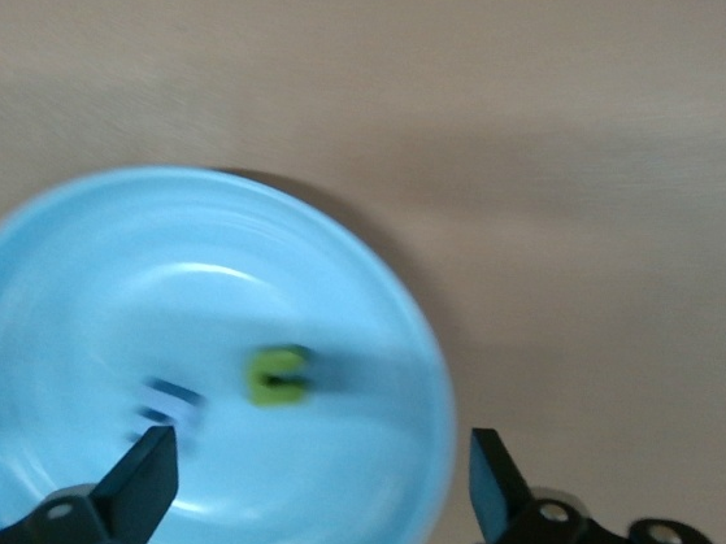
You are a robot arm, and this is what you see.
Where along the depth axis is pixel x=434, y=448, counting from the camera? Report lengths in cm.
19.1 centimetres
Which object, pixel x=240, y=221 or pixel x=48, y=425, has more distance to the camera?
pixel x=48, y=425
Quick one: pixel x=500, y=462 or pixel x=601, y=304, which is farther out from the camera?
pixel x=601, y=304
How far back from the lens is pixel x=194, y=508? Report lengths in cm.
22.5 centimetres
How far back from the lens is pixel x=591, y=364? Report lengths in cm.
20.9 centimetres
From pixel x=240, y=221, how far is pixel x=194, y=508? Report lengths in cm.
13.5 centimetres
